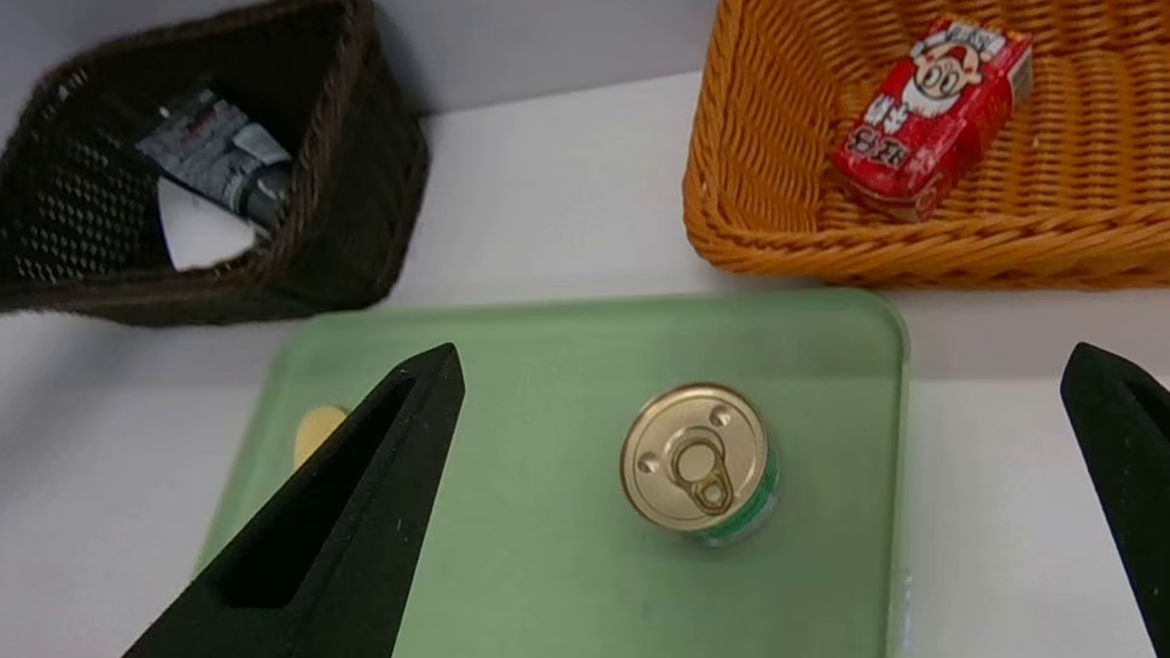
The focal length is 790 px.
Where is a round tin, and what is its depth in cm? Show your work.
Position in the image: (699, 456)
Endpoints: (676, 530), (733, 390)
Size in pixels = √((733 - 676)² + (530 - 390)²) = 151 px
Real size ≈ 6.4 cm
Distance = focal length × real size / size in pixels = 790 × 6.4 / 151 = 33.5 cm
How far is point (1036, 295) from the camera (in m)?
0.363
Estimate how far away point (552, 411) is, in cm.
41.3
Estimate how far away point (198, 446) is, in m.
0.501
